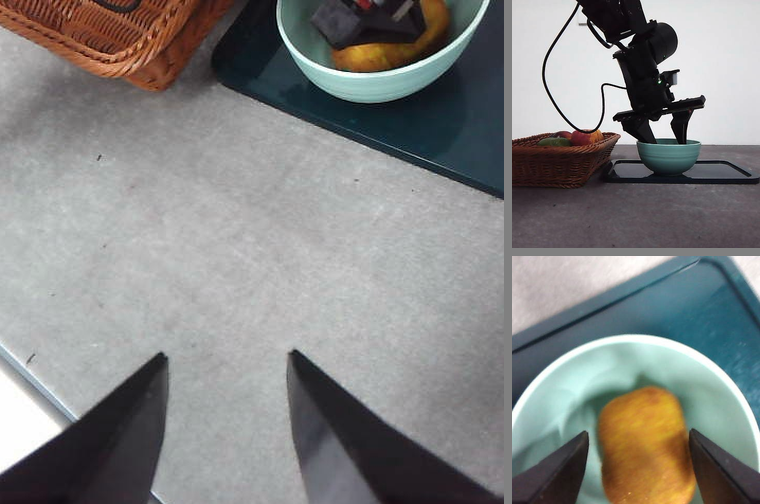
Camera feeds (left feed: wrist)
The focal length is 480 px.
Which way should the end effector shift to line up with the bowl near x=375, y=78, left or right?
right

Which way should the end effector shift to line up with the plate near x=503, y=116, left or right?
right

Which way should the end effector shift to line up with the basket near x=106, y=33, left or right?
left

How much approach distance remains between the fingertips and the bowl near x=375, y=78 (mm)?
173 mm

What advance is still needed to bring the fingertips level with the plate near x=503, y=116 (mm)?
196 mm

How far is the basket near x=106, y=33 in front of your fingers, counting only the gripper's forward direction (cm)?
34.5 cm

